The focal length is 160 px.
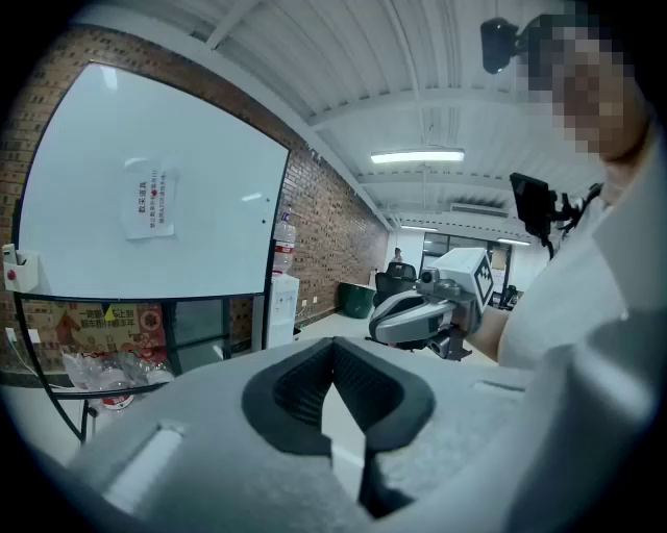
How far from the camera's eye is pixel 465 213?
8.968 feet

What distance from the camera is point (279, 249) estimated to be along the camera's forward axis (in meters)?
1.210

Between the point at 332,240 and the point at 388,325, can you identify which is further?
the point at 332,240

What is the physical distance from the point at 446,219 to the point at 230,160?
5475mm

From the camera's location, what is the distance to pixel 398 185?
2917 millimetres

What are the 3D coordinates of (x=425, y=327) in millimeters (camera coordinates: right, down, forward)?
(109, 75, 165)

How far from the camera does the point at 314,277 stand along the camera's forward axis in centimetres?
212.2

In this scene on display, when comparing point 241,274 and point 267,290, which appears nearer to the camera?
point 241,274

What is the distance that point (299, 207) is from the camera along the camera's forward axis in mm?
1687

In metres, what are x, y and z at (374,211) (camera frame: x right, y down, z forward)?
(1.025, -1.340, 3.777)

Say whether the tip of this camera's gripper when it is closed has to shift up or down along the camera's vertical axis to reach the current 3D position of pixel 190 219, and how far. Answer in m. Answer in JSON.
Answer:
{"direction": "up", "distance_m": 0.224}

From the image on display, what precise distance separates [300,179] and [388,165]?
5.442ft

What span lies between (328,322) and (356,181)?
2590mm

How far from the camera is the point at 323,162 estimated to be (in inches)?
73.86

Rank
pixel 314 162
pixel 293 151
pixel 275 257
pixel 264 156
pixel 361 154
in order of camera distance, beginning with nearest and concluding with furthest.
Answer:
pixel 264 156
pixel 275 257
pixel 293 151
pixel 314 162
pixel 361 154

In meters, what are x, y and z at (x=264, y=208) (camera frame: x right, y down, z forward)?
(-0.341, -0.276, 0.710)

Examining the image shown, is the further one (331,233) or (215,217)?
(331,233)

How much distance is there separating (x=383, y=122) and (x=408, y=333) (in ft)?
7.367

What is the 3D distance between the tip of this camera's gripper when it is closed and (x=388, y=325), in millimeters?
77

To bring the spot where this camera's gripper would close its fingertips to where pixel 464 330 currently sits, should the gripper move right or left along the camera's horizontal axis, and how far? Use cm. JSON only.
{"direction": "right", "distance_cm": 17.6}

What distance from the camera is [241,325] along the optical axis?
1268mm

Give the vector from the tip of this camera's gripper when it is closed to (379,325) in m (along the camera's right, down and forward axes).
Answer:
(0.044, 0.015, 0.057)

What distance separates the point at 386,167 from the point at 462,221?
352.1 centimetres

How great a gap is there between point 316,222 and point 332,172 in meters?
0.831

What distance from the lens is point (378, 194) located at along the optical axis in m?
3.514

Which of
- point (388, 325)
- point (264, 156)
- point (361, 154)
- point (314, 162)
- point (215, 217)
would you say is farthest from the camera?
point (361, 154)

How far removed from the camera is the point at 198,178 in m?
0.440
